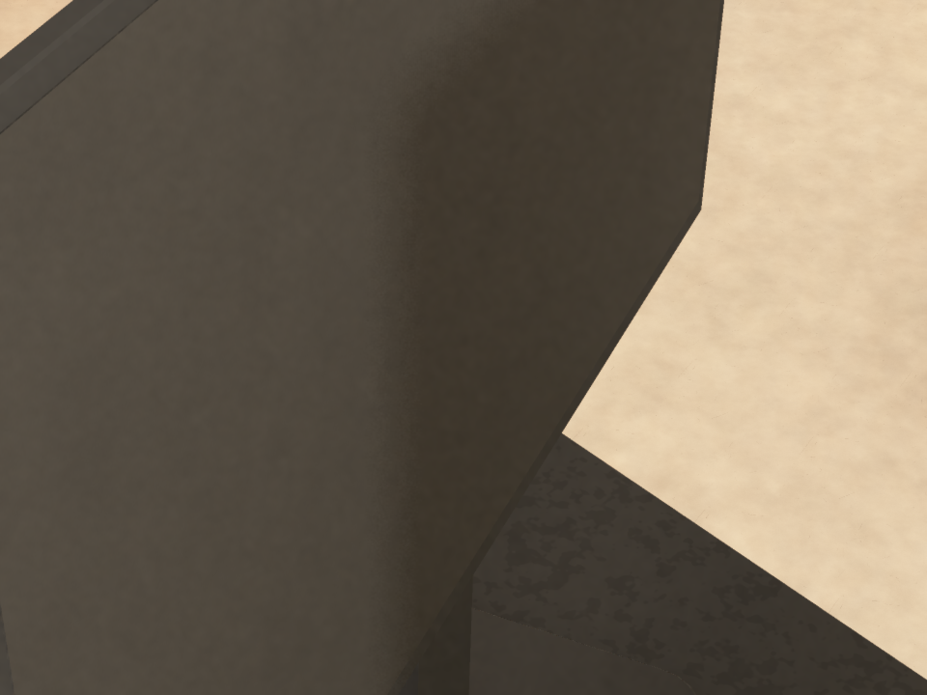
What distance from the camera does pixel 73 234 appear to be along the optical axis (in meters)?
0.462

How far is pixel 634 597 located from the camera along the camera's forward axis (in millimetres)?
1027

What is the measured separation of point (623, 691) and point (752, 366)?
4.594ft

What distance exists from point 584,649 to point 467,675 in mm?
96

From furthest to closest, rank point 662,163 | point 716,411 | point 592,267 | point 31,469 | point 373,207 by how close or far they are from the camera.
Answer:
point 716,411, point 662,163, point 592,267, point 373,207, point 31,469

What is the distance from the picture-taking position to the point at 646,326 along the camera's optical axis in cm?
238.8

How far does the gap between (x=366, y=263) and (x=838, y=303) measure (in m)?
1.858

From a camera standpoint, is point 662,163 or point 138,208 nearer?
point 138,208

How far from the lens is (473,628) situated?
39.10 inches

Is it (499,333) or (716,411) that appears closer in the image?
(499,333)

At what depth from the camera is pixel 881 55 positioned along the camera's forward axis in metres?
2.900

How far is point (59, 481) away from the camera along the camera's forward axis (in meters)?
0.487

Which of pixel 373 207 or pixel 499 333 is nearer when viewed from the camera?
pixel 373 207

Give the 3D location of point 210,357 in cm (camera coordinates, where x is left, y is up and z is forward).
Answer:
(6.6, -0.3, 54.6)

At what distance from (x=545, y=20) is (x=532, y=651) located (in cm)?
35.8

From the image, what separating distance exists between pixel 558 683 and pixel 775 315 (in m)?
1.492

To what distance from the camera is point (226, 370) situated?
0.558 meters

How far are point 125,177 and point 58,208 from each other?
0.028m

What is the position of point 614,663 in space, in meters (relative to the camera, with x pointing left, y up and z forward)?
(-0.071, -0.148, 0.977)

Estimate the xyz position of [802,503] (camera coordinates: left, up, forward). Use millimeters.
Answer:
(-350, -161, 2153)

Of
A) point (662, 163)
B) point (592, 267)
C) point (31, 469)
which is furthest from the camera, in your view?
point (662, 163)

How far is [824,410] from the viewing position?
2274 millimetres

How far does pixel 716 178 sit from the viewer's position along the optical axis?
264.1 centimetres
